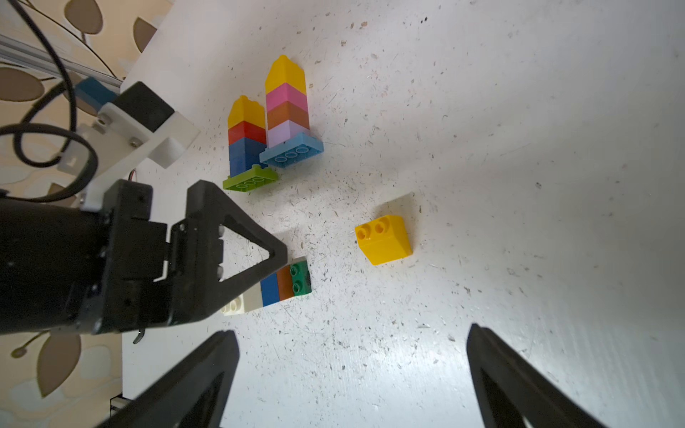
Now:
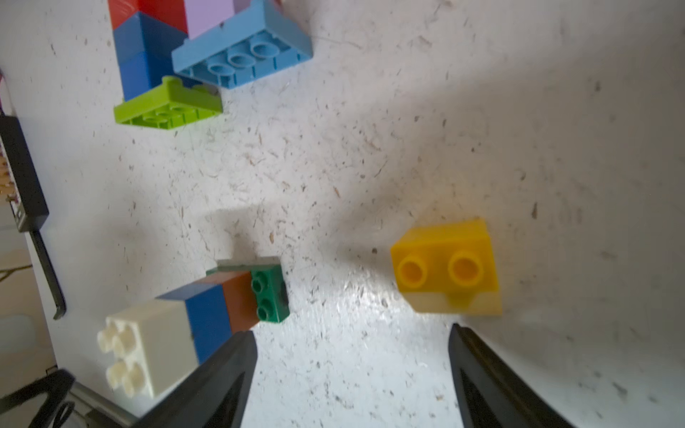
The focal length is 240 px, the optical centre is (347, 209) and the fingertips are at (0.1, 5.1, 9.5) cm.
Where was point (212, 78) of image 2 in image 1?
[276, 163]
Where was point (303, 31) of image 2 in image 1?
[319, 140]
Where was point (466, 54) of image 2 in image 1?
[386, 147]
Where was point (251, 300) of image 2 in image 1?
[290, 281]
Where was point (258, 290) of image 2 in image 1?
[293, 274]
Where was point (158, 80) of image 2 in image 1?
[250, 167]
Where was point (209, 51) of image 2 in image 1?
[277, 153]
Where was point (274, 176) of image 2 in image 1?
[304, 210]
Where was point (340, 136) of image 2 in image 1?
[337, 186]
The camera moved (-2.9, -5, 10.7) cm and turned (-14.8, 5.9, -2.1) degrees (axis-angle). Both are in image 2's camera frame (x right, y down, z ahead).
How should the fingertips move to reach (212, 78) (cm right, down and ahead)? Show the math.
Same point in image 1: (276, 163)
Lens distortion: small
With the camera's turn undone = (276, 163) rotated by (14.8, -5.9, 2.1) degrees = (243, 87)
Shift in x = 243 - 212 = 31 px
Pixels from centre = 243 - 347 = -104 px
Depth = (focal length × move right - pixels from centre × move ahead) / shift = (240 × (-2.9) - (-104) × 10.7) / 31 = (-696 - (-1112.8)) / 31 = 416.8 / 31 = 13.4 cm
Right of the camera ≈ -7.5 cm
Down from the camera ≈ -6.8 cm
Offset = (right, down, depth) - fingertips = (-7.5, -6.8, 13.4) - (0.1, 5.1, 9.5) = (-7.6, -11.9, 3.9) cm
Would the fingertips close on that exact spot? no
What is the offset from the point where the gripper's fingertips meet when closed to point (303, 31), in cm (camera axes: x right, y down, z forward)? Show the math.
Same point in image 1: (319, 140)
Lens distortion: small
With the camera's turn undone = (319, 140) rotated by (14.8, -5.9, 2.1) degrees = (293, 62)
Shift in y = 62 - 31 = 31 px
Pixels from centre = 62 - 209 = -147 px
Depth = (focal length × move down - pixels from centre × move ahead) / shift = (240 × (-5) - (-147) × 10.7) / 31 = (-1200 - (-1572.9)) / 31 = 372.9 / 31 = 12.0 cm
Right of the camera ≈ -2.2 cm
Down from the camera ≈ -8.3 cm
Offset = (right, down, depth) - fingertips = (-2.2, -8.3, 12.0) - (0.1, 5.1, 9.5) = (-2.3, -13.4, 2.5) cm
Would the fingertips close on that exact spot? no
